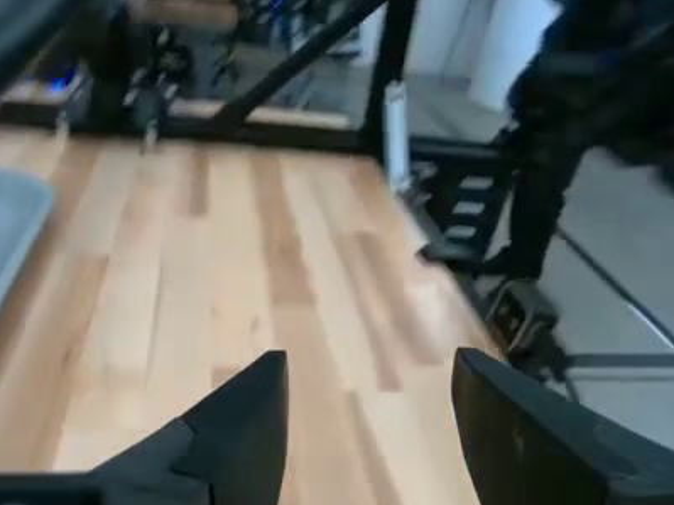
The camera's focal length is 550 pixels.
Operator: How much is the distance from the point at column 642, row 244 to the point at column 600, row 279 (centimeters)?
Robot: 62.2
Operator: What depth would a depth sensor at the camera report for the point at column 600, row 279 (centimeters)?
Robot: 253.1
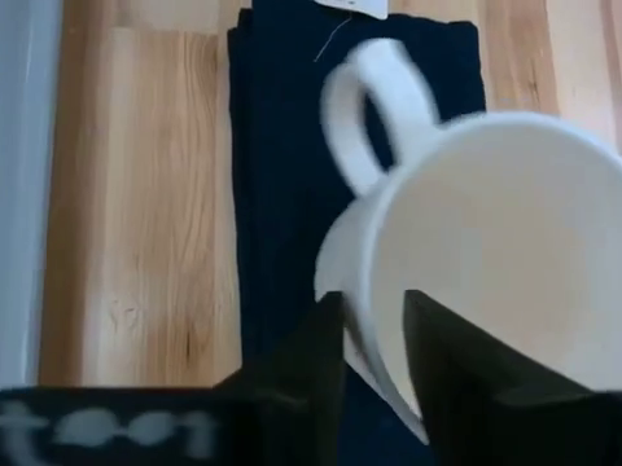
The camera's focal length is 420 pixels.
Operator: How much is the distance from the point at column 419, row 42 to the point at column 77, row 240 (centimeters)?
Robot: 17.5
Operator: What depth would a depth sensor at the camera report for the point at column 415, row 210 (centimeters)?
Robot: 12.0
